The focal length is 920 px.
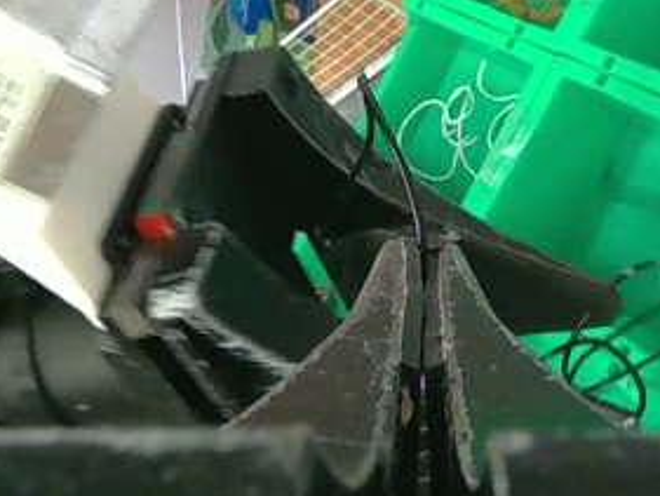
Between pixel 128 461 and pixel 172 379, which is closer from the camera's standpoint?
pixel 128 461

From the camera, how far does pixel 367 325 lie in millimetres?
107

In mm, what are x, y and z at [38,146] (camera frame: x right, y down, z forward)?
(-56, -20, 185)

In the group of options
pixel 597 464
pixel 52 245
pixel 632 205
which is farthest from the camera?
pixel 632 205

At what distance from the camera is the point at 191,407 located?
21.8cm

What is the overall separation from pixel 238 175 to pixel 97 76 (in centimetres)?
5.9

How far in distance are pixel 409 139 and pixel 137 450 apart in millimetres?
631

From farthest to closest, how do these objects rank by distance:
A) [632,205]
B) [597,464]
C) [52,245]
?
1. [632,205]
2. [52,245]
3. [597,464]

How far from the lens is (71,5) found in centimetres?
16.7

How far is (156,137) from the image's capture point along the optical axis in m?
0.22

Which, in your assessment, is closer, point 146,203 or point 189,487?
point 189,487

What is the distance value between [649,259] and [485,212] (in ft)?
0.32

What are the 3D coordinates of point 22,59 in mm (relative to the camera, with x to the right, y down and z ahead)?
(-55, -34, 168)

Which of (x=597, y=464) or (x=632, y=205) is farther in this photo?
(x=632, y=205)

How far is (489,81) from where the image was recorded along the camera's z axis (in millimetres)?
616

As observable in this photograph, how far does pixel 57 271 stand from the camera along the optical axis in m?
0.20

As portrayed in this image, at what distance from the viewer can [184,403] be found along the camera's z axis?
0.22m

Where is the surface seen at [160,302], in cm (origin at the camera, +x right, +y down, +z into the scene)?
(-3.3, 1.0, 19.1)

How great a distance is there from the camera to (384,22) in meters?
0.67

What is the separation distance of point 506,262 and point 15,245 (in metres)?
0.12

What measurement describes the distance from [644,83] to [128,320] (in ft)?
1.08

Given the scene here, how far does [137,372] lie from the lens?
0.702 ft
